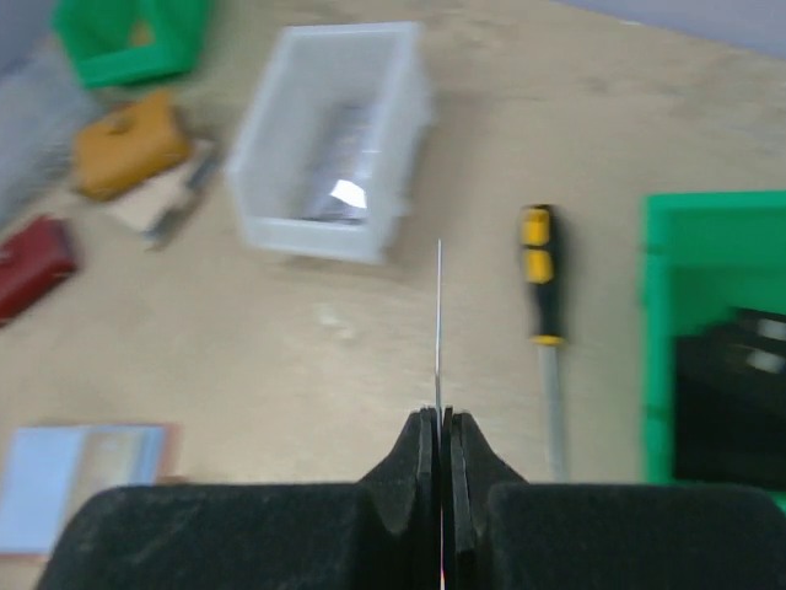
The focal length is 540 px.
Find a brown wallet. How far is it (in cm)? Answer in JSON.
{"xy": [135, 144], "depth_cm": 48.4}
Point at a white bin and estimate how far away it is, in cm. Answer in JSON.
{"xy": [342, 64], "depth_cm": 44.2}
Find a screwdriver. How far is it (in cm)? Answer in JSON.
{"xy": [539, 220], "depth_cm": 37.1}
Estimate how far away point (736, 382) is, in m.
0.319
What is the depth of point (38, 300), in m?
0.518
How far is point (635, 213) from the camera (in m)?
0.385
